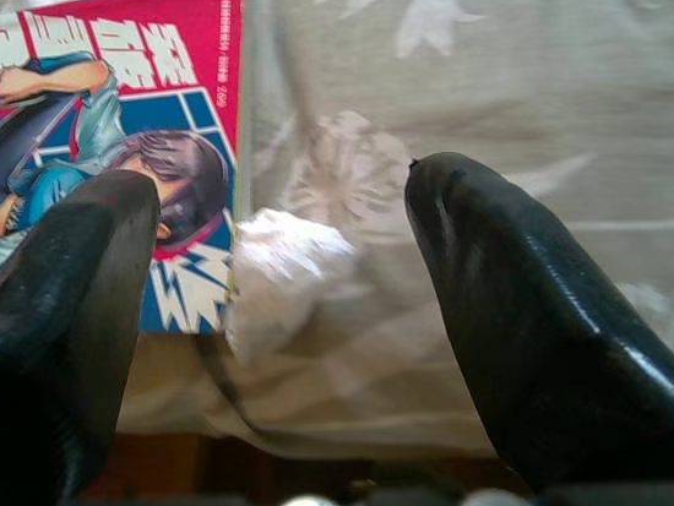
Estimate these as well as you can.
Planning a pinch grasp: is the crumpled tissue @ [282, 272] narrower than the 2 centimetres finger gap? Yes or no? No
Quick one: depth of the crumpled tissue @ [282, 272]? 18.1 centimetres
